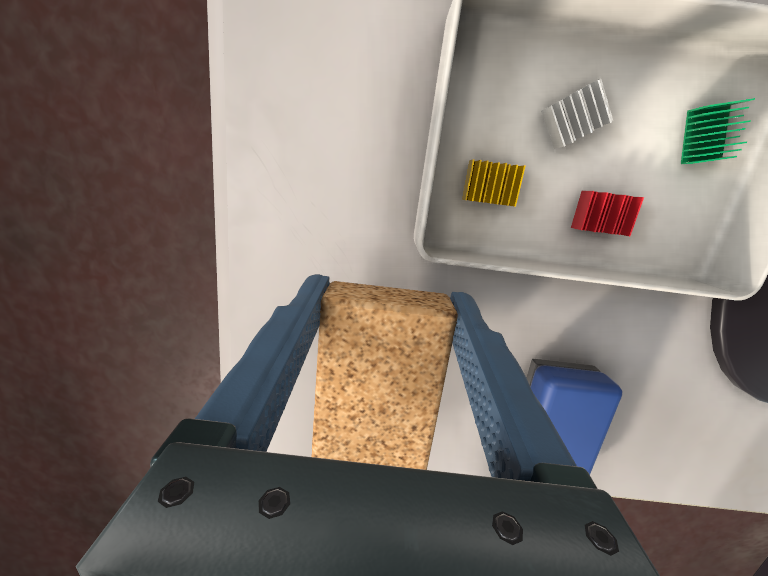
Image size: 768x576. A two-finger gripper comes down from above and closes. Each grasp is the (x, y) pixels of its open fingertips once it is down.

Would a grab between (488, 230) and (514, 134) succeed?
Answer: Yes

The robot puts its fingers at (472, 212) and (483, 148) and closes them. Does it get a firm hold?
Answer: Yes

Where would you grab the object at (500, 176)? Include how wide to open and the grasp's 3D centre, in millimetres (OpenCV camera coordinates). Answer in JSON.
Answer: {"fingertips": [[480, 221], [498, 141]], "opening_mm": 45, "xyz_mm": [62, -62, 190]}

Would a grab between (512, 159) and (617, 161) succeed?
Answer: No

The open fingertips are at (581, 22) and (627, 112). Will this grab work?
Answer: No

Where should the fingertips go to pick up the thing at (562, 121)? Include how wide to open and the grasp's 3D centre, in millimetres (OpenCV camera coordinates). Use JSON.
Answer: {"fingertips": [[559, 75], [586, 154]], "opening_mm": 45, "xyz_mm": [104, -94, 179]}

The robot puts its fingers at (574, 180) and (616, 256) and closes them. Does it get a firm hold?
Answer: No

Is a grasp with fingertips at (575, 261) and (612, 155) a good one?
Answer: No

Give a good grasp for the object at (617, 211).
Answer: [[540, 194], [661, 222]]

